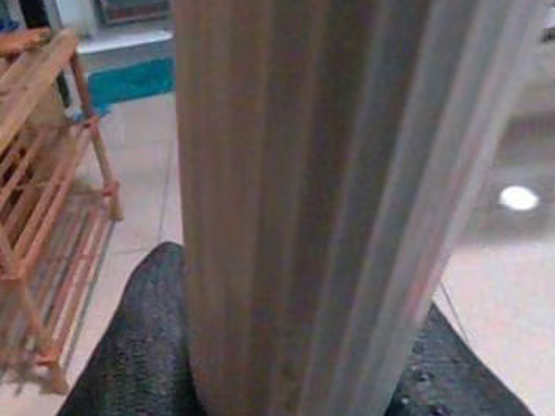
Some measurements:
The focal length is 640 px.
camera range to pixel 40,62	1133 millimeters
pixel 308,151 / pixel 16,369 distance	1197 millimeters
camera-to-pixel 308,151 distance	59 millimeters
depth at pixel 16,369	1115 millimeters
